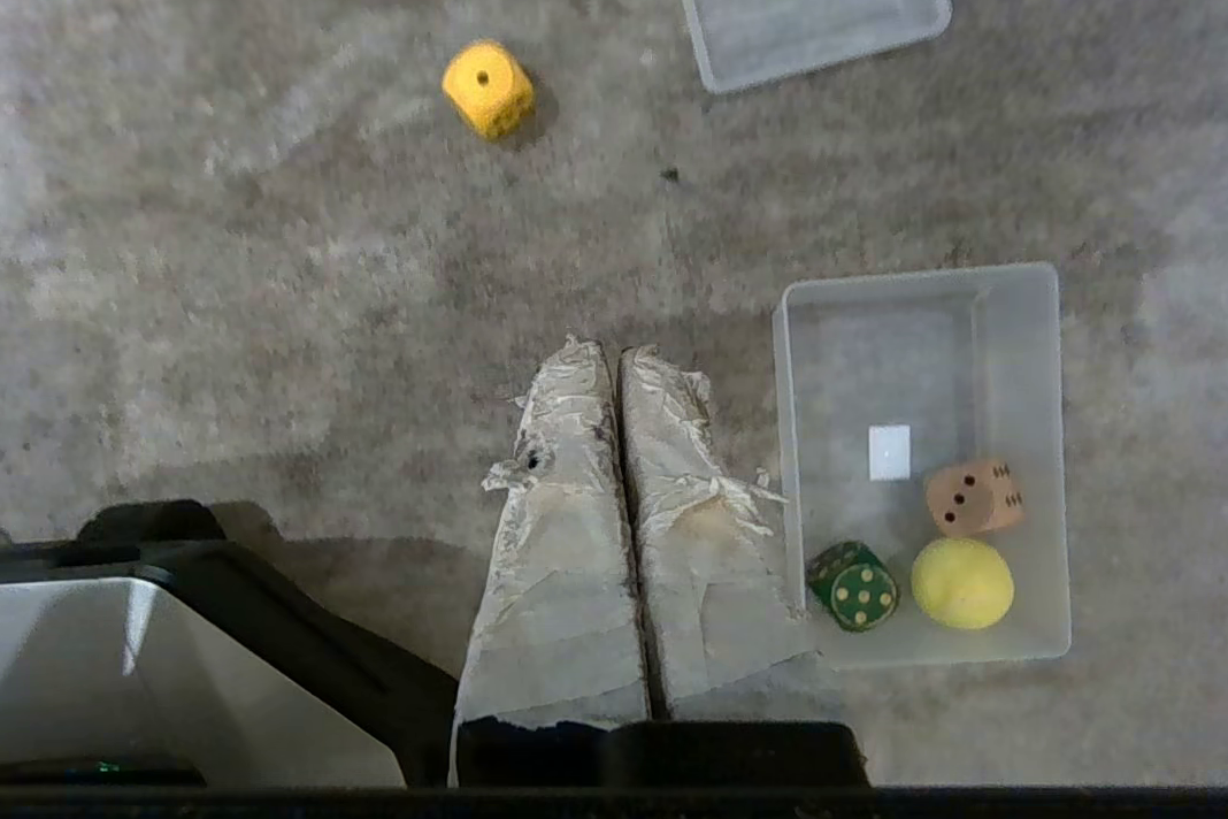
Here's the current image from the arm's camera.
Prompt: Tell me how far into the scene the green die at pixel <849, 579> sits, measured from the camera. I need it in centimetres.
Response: That's 52.3 cm.

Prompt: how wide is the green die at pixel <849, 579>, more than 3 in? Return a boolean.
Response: false

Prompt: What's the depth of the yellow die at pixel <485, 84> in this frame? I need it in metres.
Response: About 0.528 m.

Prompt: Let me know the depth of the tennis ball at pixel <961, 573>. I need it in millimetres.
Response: Roughly 515 mm from the viewpoint.

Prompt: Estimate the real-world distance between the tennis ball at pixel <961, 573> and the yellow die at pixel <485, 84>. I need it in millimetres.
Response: My estimate is 485 mm.

